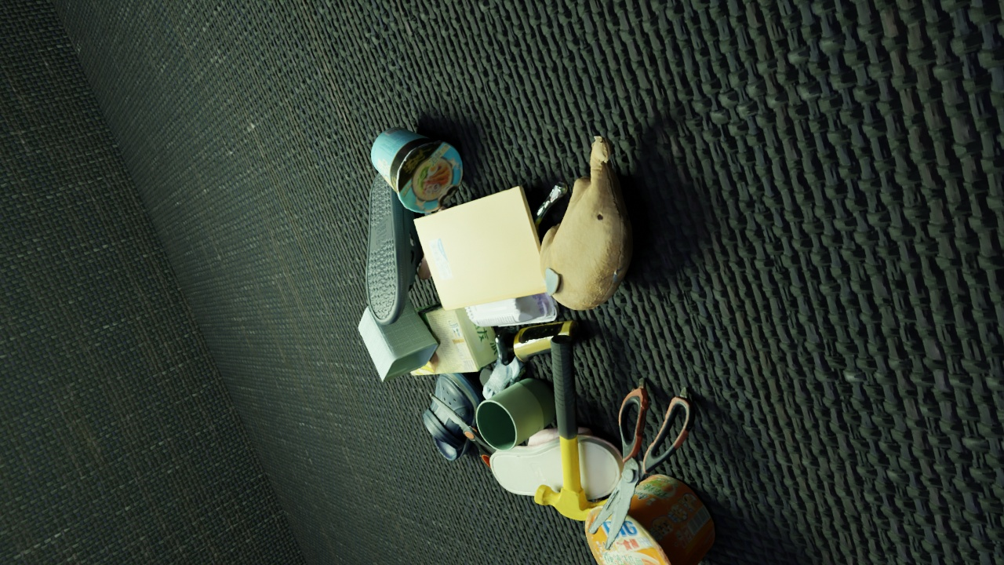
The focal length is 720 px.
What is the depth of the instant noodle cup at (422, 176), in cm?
108.1
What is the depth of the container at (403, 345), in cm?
121.7
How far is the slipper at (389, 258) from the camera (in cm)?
118.7
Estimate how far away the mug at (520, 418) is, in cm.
111.0
